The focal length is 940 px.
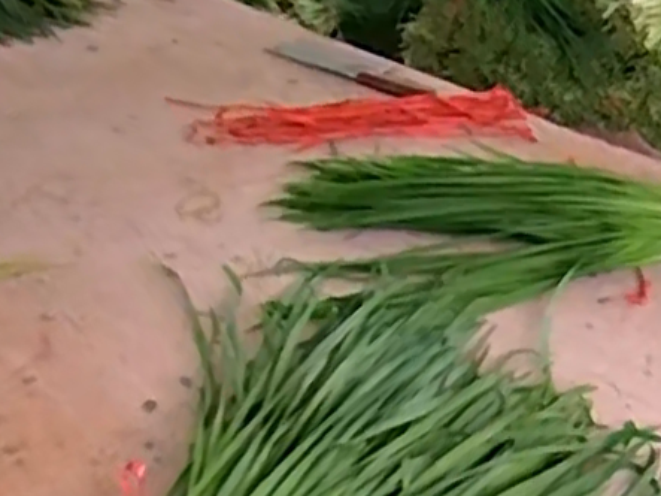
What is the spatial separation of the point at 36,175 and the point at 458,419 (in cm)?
51.5

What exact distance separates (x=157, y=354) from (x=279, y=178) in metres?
0.325

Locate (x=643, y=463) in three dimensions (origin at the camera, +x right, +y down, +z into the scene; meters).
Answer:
(0.219, 0.151, 0.649)

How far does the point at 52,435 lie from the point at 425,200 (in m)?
0.423

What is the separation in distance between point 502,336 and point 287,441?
257 millimetres

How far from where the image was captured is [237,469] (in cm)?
56.1

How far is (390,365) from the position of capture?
694 mm

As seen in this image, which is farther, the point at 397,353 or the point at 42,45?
the point at 42,45

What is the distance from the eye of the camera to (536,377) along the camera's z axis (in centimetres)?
73.0

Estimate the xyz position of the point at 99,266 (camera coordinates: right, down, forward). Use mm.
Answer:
(-203, 16, 837)

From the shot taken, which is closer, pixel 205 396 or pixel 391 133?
pixel 205 396

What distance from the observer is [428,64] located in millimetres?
1837

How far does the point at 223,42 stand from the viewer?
133.4 cm

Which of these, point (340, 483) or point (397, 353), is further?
point (397, 353)

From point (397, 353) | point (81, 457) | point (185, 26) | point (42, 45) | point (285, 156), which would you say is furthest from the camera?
point (185, 26)

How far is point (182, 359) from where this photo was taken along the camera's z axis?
724mm

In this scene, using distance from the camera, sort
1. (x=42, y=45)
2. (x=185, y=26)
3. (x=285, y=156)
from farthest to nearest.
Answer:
(x=185, y=26)
(x=42, y=45)
(x=285, y=156)

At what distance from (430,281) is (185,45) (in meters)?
0.659

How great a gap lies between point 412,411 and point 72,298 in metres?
0.310

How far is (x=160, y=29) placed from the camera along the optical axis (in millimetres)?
1343

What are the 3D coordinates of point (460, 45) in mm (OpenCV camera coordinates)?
(253, -394, 1824)

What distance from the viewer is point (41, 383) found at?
0.696 m

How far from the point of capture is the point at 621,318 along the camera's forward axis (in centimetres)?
81.3
